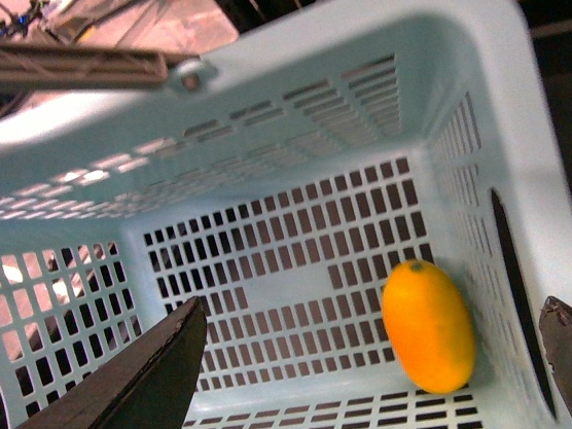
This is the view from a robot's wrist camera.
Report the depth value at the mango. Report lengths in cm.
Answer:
30.2 centimeters
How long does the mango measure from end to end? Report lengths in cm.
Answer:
10.5 centimeters
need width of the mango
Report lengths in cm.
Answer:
6.6 centimeters
